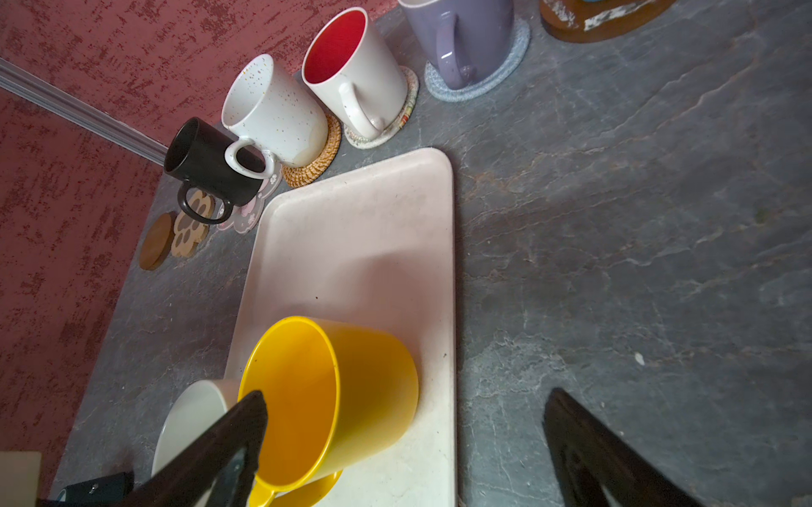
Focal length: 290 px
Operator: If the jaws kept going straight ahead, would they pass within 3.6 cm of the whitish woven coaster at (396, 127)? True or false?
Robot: false
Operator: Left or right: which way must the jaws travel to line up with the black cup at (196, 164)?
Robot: left
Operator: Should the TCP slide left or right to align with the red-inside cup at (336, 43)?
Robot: left
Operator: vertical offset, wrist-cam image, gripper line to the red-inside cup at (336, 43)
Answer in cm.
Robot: 13.2 up
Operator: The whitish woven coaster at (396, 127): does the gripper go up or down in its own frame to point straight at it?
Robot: up
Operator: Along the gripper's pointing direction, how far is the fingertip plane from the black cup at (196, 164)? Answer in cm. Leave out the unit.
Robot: 31.0
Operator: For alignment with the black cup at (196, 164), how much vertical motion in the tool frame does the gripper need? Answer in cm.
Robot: 1.1 up
